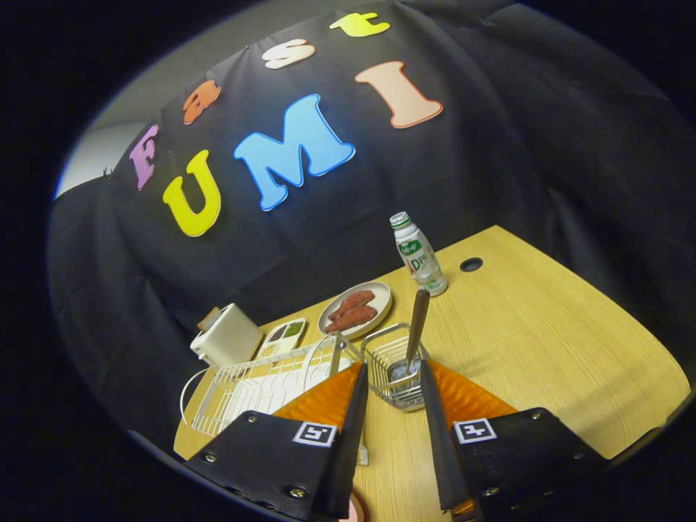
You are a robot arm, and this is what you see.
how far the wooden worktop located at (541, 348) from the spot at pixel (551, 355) 2.0 cm
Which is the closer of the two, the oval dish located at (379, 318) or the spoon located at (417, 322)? The spoon
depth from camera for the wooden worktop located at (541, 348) 19.7 cm
